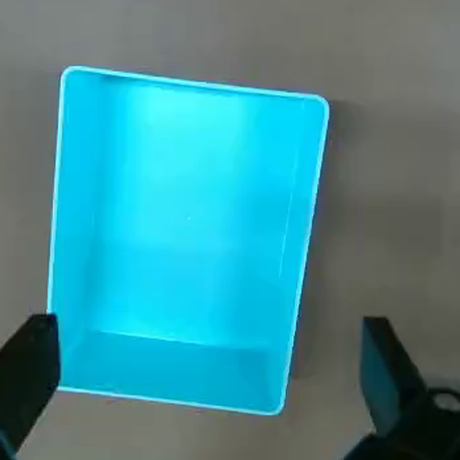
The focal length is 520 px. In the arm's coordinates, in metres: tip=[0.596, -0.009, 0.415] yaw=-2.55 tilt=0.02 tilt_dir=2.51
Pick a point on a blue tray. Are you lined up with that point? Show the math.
Blue tray: at (183, 200)
Going straight down, the gripper lands at: (237, 151)
Error right in the image ≈ -0.061 m
Error up in the image ≈ -0.054 m
Image right, in the arm's axes = (cos(yaw), sin(yaw)) = (cos(-2.55), sin(-2.55)) = (-0.830, -0.558)
Image up, in the arm's axes = (-sin(yaw), cos(yaw)) = (0.558, -0.830)
Move = error right × image right + error up × image up = -0.061 × (-0.830, -0.558) + (-0.054) × (0.558, -0.830) = (0.020, 0.079) m
Target = tip + move = (0.596, -0.009) + (0.020, 0.079) = (0.616, 0.070) m
Distance to move = √(0.020² + 0.079²) = 0.081 m
Lined up (within 0.02 m)? 0.081 ≥ 0.02, so no
